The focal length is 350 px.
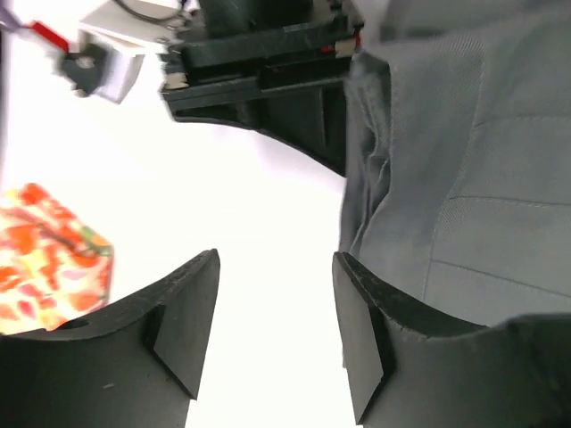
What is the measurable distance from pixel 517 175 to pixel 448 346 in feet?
0.649

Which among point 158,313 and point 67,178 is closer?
point 158,313

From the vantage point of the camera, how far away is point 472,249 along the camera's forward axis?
21.5 cm

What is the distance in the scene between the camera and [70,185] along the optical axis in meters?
0.406

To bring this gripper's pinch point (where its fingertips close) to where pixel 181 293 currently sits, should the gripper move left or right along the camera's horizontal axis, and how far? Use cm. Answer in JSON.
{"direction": "left", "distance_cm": 2.4}

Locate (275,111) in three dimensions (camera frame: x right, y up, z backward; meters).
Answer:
(-0.007, 0.060, -0.194)

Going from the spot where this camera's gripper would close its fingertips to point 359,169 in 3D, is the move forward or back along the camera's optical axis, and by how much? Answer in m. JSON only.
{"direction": "forward", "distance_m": 0.073}

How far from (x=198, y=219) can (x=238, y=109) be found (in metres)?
0.173

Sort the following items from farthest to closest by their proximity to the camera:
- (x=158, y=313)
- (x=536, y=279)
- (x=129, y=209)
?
(x=129, y=209)
(x=536, y=279)
(x=158, y=313)

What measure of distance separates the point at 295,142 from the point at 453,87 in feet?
0.312

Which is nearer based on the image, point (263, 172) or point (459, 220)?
point (459, 220)

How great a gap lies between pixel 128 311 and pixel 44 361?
0.121 ft

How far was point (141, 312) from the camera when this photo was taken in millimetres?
82

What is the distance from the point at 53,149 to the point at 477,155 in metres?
0.444

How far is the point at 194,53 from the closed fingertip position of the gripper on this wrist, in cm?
10.2

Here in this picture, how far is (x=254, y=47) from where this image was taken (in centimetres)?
16.2

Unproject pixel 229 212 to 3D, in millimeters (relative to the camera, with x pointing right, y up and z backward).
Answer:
(-53, 6, -318)

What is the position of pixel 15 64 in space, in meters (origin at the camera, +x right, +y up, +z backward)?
(-0.324, 0.184, -0.412)

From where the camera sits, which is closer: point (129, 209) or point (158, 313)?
point (158, 313)

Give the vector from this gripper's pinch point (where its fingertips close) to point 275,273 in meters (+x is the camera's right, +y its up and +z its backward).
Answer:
(-0.006, -0.032, -0.161)

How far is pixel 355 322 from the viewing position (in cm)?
9.9

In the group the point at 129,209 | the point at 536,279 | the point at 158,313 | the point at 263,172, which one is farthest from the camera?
the point at 129,209

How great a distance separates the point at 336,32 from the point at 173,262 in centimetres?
27.6

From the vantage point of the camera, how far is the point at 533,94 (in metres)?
0.193

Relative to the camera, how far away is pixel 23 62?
406mm

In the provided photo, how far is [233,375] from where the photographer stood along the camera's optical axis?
355 mm

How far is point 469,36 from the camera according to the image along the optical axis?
192mm
